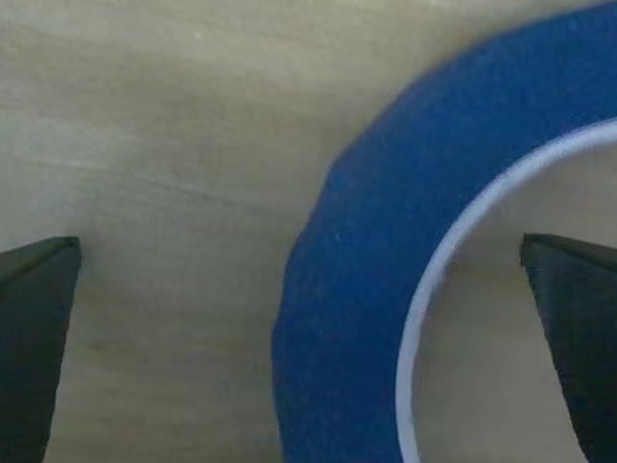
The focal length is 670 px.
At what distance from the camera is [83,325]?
0.104m

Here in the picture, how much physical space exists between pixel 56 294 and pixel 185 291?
0.081 ft

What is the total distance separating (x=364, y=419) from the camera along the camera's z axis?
9.6cm

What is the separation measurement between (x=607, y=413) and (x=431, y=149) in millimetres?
40

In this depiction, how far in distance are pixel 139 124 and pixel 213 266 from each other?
0.025 meters

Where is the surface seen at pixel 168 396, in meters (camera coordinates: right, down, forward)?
(-0.022, 0.026, 0.106)

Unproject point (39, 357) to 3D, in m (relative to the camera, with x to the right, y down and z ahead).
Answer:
(-0.034, 0.016, 0.081)

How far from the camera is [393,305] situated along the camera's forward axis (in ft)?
0.315

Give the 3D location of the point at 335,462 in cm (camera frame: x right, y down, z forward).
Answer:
(0.4, 3.3, 9.7)

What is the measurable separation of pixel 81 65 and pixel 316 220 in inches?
1.71

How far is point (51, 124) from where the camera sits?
99 mm

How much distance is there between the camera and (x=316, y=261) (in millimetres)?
100

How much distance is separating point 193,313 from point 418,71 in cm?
5.2

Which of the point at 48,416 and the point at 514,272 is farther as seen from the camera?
the point at 514,272

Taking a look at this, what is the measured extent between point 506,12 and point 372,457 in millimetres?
70

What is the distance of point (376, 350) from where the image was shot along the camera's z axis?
9.6 centimetres

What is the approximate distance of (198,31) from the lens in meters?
0.100

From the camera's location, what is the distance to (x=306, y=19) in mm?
102

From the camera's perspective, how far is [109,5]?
98mm
